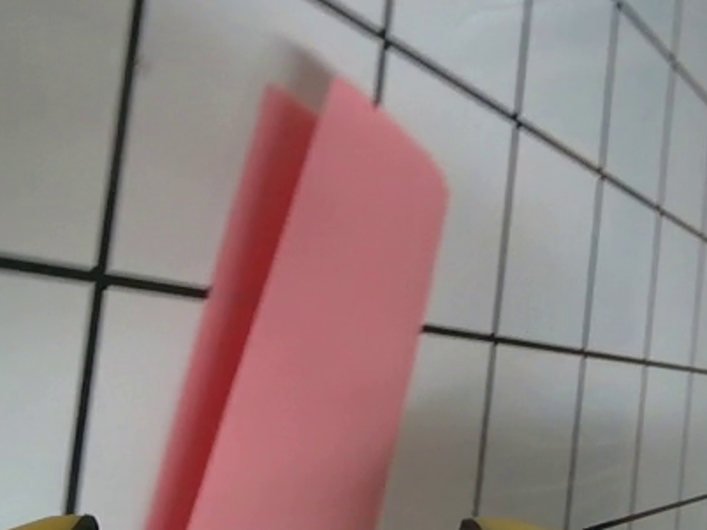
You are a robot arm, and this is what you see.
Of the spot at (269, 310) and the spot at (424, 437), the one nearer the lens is the spot at (269, 310).
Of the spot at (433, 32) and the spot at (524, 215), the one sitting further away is the spot at (524, 215).
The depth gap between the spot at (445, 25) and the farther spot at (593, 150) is 4.5 in.
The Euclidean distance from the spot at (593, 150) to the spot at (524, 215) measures 3.4 in.
